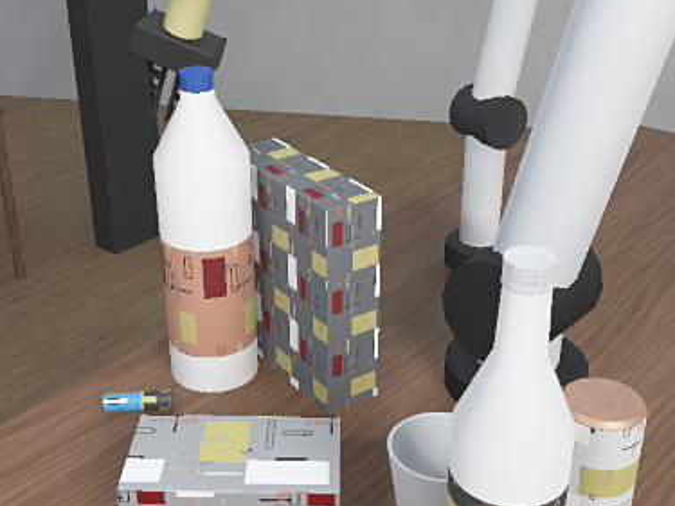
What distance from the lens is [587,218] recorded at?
84.0cm

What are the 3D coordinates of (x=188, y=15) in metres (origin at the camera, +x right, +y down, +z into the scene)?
(-0.168, -0.267, 1.104)

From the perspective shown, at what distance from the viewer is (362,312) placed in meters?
0.91

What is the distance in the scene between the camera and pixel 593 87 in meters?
0.77

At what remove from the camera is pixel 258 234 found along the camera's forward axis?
955mm

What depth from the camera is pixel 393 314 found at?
1.10 m

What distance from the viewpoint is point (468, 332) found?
91.6 centimetres

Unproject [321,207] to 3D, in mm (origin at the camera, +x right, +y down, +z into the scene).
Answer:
(-14, -39, 843)

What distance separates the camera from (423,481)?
2.381 ft

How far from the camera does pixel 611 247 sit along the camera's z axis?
1.26 m

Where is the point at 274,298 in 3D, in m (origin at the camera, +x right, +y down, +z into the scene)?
(-0.062, 0.044, 0.961)

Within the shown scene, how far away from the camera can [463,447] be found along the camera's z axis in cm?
60.1
